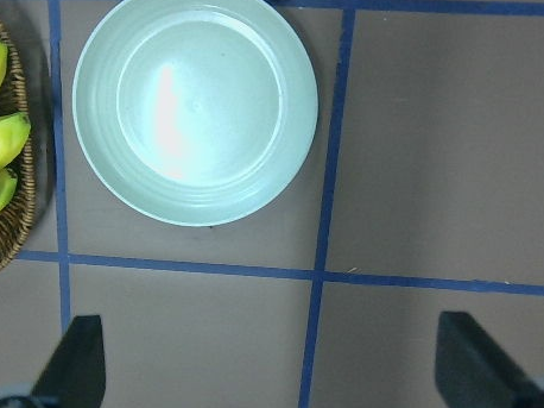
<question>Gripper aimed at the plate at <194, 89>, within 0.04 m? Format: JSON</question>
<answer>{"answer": false}</answer>
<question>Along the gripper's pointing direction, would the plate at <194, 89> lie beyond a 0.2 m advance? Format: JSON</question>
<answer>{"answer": true}</answer>
